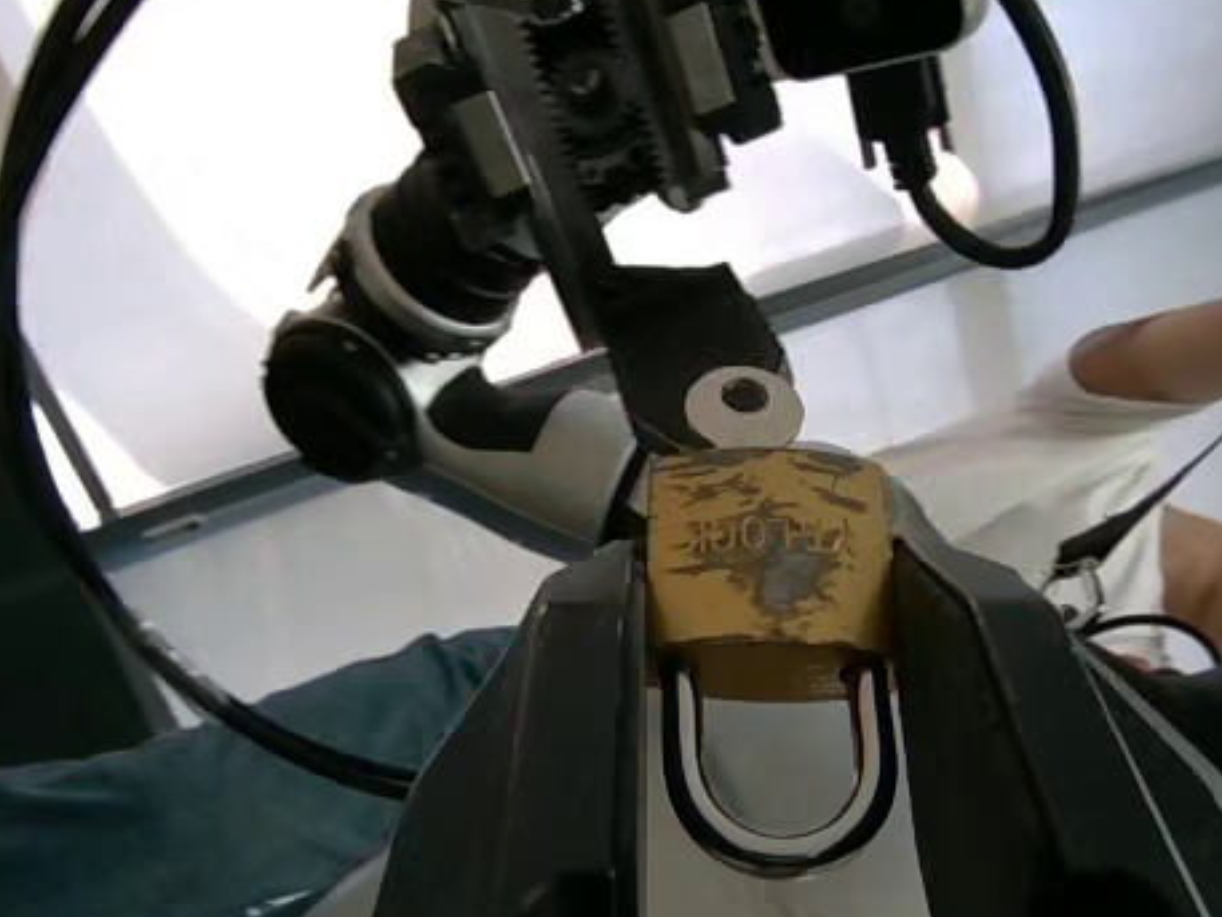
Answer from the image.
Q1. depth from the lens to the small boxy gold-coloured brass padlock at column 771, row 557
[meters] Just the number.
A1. 0.100

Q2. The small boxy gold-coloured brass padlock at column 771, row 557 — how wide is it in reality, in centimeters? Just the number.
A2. 2.2

